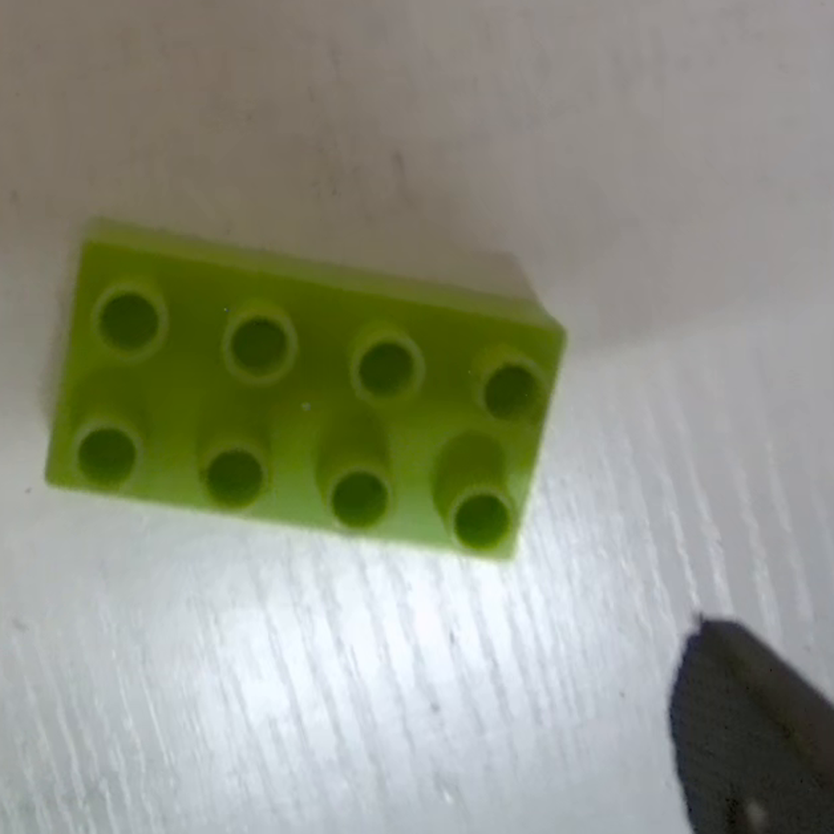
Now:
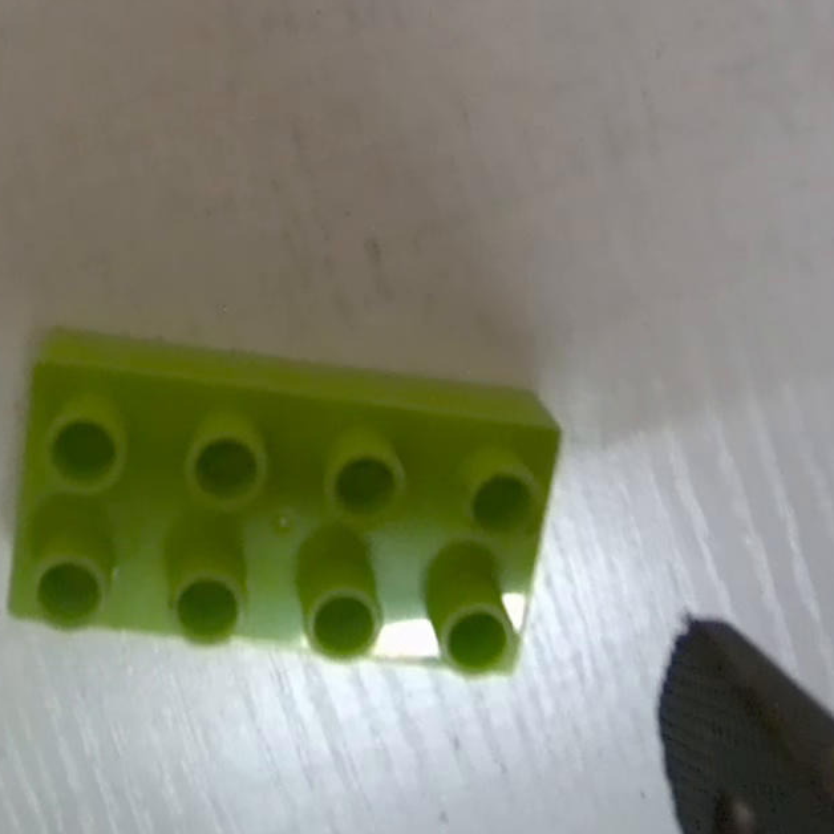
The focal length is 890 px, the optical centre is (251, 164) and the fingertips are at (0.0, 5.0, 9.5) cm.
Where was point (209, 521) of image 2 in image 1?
[240, 396]
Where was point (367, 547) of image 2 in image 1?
[384, 431]
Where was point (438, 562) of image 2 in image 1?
[448, 451]
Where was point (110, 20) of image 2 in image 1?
out of view
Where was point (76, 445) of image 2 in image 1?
[122, 316]
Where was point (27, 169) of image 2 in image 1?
[82, 65]
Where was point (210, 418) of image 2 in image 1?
[247, 299]
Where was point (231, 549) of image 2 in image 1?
[259, 426]
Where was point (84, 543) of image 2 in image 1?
[124, 411]
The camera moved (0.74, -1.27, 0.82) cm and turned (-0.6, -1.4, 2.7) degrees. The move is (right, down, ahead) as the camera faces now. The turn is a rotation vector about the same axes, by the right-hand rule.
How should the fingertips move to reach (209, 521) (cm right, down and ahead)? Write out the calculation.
In image 1: (240, 396)
Lens distortion: small
Without the rotation = (240, 396) rotated by (0.6, 1.4, -2.7) degrees = (272, 386)
Parallax in y = 386 - 521 = -135 px
Pixels from centre = 386 - 164 = 222 px
Depth = (focal length · move down - pixels from centre · move ahead) / parallax = (890 · (-1.27) - 222 · 0.82) / (-135) = (-1130.3 - 182.04) / (-135) = -1312.34 / (-135) = 9.7 cm
Right of the camera ≈ -0.5 cm
Down from the camera ≈ 3.6 cm
Offset = (right, down, depth) - fingertips = (-0.5, 3.6, 9.7) - (0.0, 5.0, 9.5) = (-0.5, -1.4, 0.2) cm
Between the fingers? maybe
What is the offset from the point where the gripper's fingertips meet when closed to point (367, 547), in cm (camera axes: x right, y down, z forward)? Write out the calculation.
In image 1: (384, 431)
Lens distortion: small
Without the rotation = (384, 431) rotated by (0.6, 1.4, -2.7) degrees = (418, 415)
Parallax in y = 415 - 547 = -132 px
Pixels from centre = 415 - 164 = 251 px
Depth = (focal length · move down - pixels from centre · move ahead) / parallax = (890 · (-1.27) - 251 · 0.82) / (-132) = (-1130.3 - 205.82) / (-132) = -1336.12 / (-132) = 10.1 cm
Right of the camera ≈ 1.3 cm
Down from the camera ≈ 4.1 cm
Offset = (right, down, depth) - fingertips = (1.3, 4.1, 10.1) - (0.0, 5.0, 9.5) = (1.3, -0.9, 0.6) cm
Between the fingers? maybe
